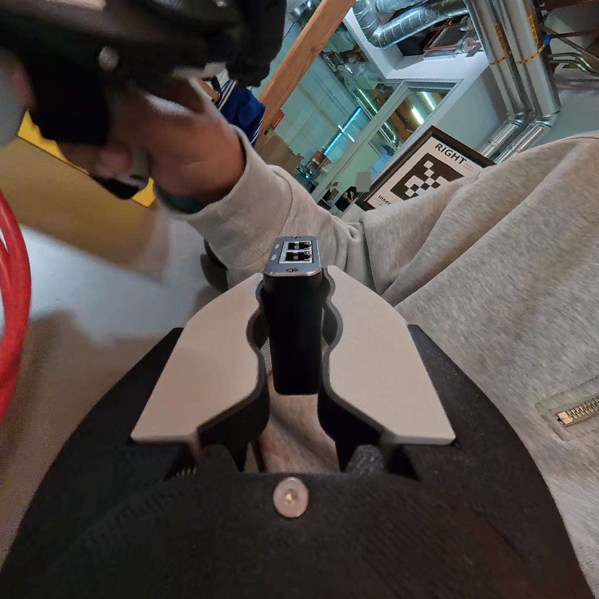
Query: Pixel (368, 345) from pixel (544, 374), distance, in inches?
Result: Roughly 7.9 inches.
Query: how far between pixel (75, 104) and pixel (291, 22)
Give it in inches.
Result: Roughly 246.2 inches.
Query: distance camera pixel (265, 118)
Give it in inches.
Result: Roughly 99.8 inches.
